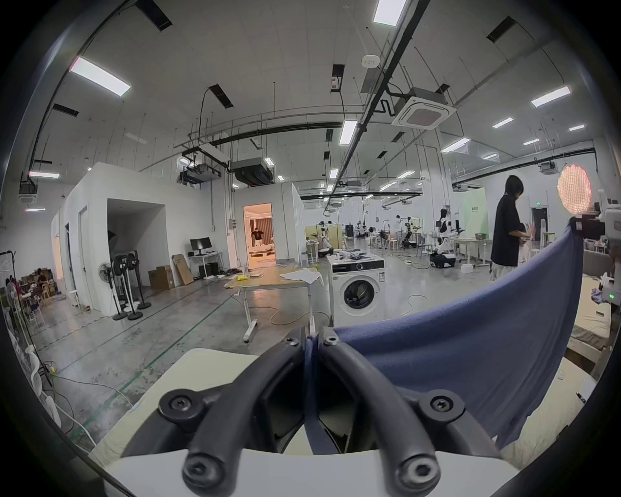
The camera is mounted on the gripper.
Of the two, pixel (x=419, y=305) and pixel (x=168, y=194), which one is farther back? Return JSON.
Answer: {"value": "pixel (x=168, y=194)"}
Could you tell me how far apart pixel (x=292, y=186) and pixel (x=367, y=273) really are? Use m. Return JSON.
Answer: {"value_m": 5.52}
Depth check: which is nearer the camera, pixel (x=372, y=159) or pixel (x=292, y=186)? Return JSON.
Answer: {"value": "pixel (x=292, y=186)"}
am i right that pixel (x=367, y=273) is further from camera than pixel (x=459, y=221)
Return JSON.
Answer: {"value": false}
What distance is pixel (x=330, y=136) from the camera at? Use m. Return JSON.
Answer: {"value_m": 6.70}
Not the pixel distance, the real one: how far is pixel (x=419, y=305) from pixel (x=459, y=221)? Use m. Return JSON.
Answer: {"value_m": 5.33}
